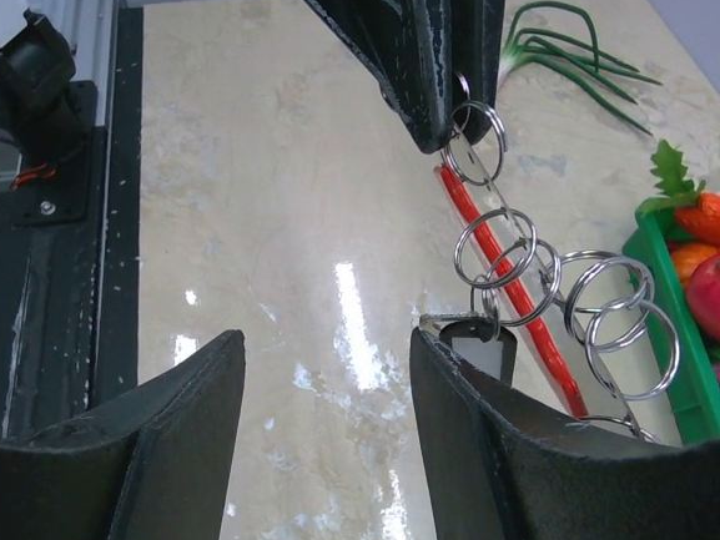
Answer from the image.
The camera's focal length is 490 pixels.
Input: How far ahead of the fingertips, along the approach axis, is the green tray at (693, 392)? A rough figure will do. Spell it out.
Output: ninety-six millimetres
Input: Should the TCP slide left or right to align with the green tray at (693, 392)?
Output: right
